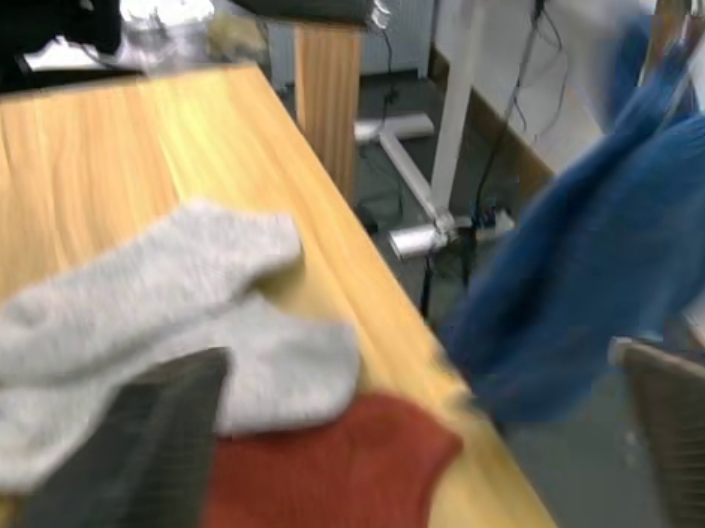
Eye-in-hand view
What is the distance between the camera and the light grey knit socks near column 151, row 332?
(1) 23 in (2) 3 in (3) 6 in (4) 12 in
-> 4
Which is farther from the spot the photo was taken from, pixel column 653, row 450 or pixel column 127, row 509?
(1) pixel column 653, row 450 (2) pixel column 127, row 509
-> 1
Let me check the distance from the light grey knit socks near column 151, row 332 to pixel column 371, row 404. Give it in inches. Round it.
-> 5 in
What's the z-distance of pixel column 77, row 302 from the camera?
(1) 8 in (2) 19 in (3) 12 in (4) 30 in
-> 3
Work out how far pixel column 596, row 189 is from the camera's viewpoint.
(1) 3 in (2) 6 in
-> 2
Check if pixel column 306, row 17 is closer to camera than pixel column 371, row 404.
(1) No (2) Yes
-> 2
